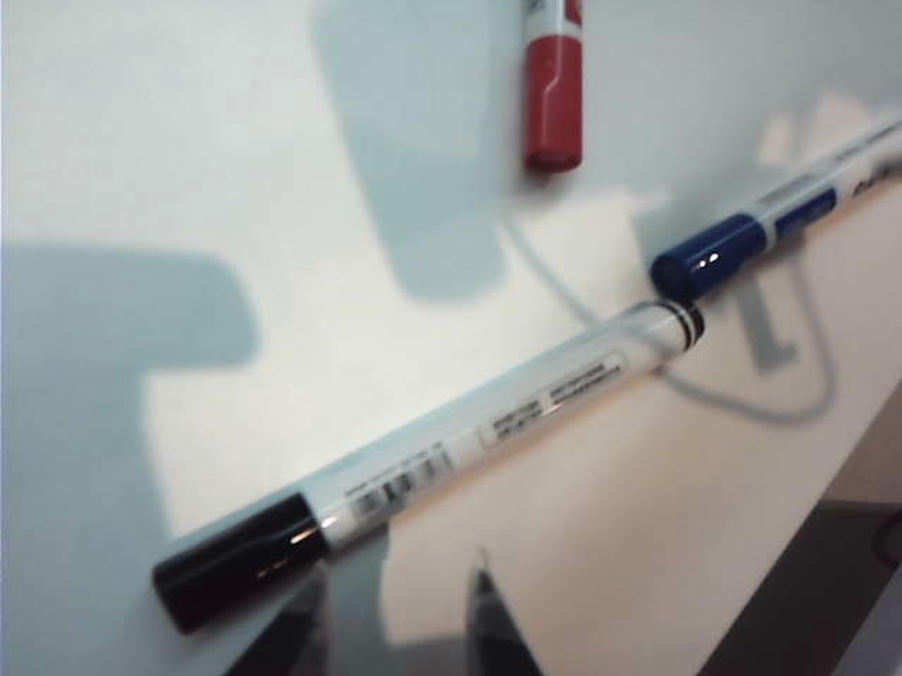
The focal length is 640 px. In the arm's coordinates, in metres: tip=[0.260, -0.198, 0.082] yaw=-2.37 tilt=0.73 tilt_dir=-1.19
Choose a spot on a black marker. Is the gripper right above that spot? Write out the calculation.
Black marker: pixel (423, 458)
Spot straight below the gripper: (352, 548)
Error right in the image ~ 0.015 m
Error up in the image ~ 0.019 m
Image right, in the arm's axes = (cos(yaw), sin(yaw)) = (cos(-2.37), sin(-2.37)) = (-0.717, -0.697)
Image up, in the arm's axes = (-sin(yaw), cos(yaw)) = (0.697, -0.717)
Move = error right * image right + error up * image up = 0.015 * (-0.717, -0.697) + 0.019 * (0.697, -0.717) = (0.002, -0.024) m
New position = tip + move = (0.260, -0.198) + (0.002, -0.024) = (0.262, -0.222) m
Distance to move = sqrt(0.002**2 + (-0.024)**2) = 0.024 m
Lined up (within 0.02 m)? 0.024 >= 0.02, so no
